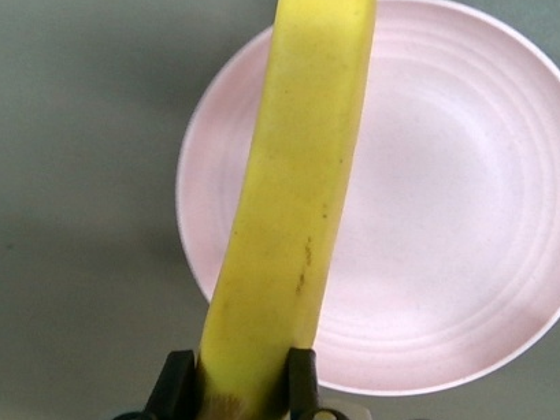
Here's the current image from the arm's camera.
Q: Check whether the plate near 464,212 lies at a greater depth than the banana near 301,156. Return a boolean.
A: True
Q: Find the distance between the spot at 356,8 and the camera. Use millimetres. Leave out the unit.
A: 146
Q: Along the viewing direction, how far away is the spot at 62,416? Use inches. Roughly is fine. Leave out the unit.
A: 14
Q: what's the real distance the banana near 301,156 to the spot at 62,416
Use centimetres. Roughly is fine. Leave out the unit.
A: 29
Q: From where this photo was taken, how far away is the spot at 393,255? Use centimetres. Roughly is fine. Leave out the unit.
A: 27
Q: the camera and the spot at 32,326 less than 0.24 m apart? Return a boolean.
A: False
